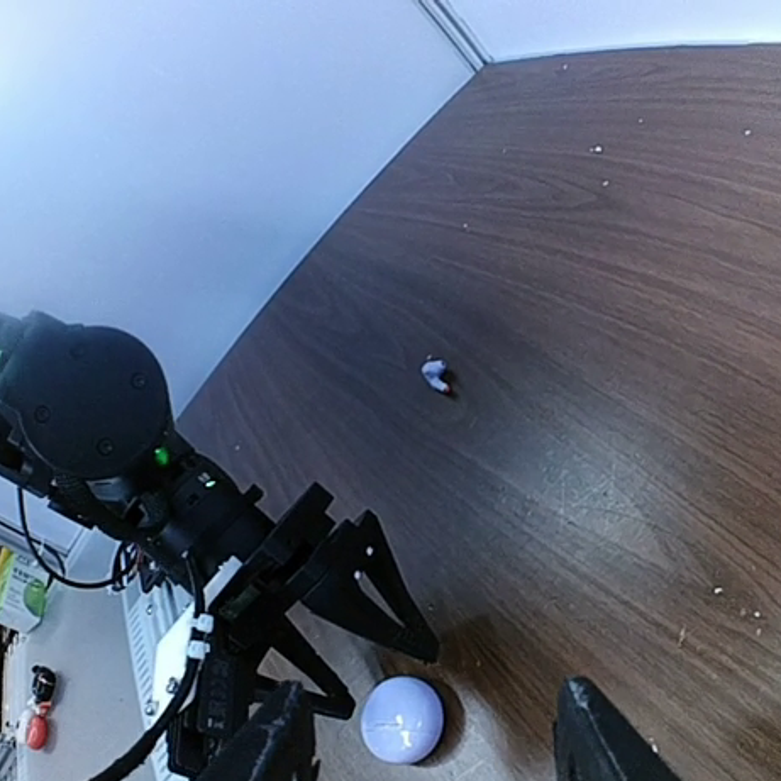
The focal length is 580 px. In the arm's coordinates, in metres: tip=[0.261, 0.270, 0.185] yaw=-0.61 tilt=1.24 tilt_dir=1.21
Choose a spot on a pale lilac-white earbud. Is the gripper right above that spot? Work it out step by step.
Pale lilac-white earbud: at (434, 375)
Spot straight below the gripper: (679, 754)
Offset right in the image ≈ -0.108 m
Offset up in the image ≈ 0.275 m
Image right, in the arm's axes = (cos(yaw), sin(yaw)) = (cos(-0.61), sin(-0.61)) = (0.820, -0.573)
Image up, in the arm's axes = (-sin(yaw), cos(yaw)) = (0.573, 0.820)
Move = offset right × image right + offset up × image up = -0.108 × (0.820, -0.573) + 0.275 × (0.573, 0.820) = (0.069, 0.287) m
Goal = tip + move = (0.261, 0.270) + (0.069, 0.287) = (0.330, 0.557) m
Distance to move = √(0.069² + 0.287²) = 0.295 m
Lined up (within 0.02 m)? 0.295 ≥ 0.02, so no
